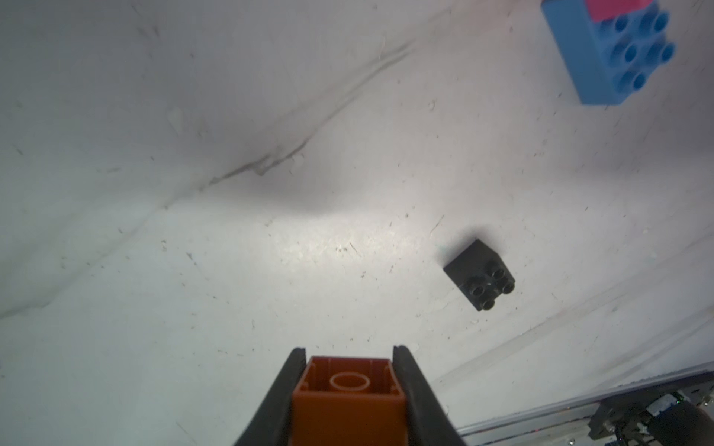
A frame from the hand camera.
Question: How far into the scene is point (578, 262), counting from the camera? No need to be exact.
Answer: Close to 0.20 metres.

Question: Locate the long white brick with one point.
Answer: I can't tell, because I don't see any long white brick.

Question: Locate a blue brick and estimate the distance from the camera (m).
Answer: (610, 50), 0.12 metres

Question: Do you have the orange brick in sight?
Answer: Yes

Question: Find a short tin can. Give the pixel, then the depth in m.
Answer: I can't spot any short tin can.

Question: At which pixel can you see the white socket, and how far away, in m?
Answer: I can't tell, because I don't see any white socket.

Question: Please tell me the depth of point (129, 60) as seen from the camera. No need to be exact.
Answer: 0.10 metres or so.

